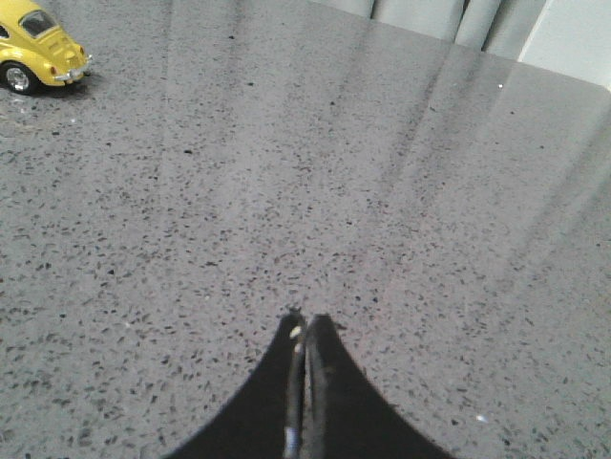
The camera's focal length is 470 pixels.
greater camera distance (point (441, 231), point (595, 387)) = point (441, 231)
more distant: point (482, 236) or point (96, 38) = point (96, 38)
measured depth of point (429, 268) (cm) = 21.8
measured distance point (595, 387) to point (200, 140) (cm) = 21.7
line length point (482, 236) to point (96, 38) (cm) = 28.8
